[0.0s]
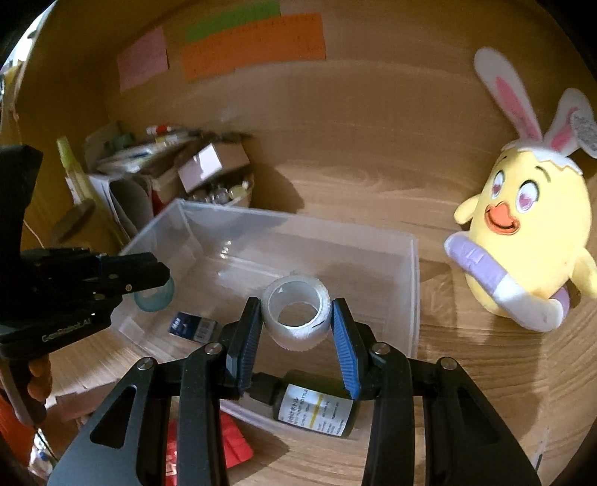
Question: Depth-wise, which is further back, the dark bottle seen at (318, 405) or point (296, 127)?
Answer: point (296, 127)

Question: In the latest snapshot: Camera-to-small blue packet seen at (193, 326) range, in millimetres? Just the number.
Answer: 196

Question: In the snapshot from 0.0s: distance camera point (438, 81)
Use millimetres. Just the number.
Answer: 162

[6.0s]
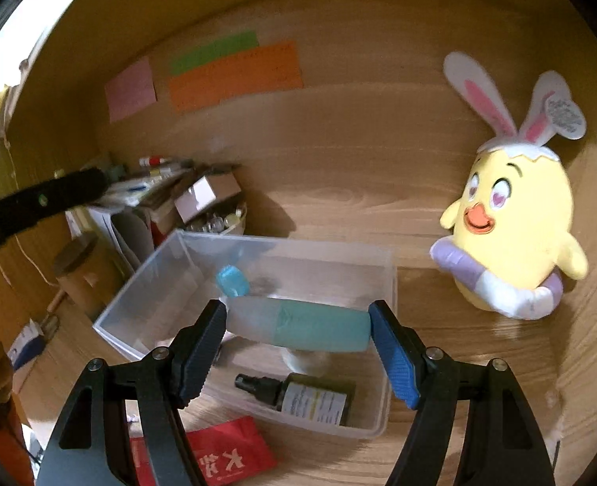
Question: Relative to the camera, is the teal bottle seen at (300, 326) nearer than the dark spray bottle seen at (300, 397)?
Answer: Yes.

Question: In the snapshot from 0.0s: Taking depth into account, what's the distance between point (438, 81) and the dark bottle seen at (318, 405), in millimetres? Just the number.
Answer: 312

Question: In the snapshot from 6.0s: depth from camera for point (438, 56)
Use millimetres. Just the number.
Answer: 178

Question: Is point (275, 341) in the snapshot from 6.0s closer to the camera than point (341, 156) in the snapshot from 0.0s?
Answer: Yes.

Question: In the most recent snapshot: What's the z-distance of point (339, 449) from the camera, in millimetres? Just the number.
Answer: 138

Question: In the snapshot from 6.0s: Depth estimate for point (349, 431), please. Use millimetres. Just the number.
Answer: 99

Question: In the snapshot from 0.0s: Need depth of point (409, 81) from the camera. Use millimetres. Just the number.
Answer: 177

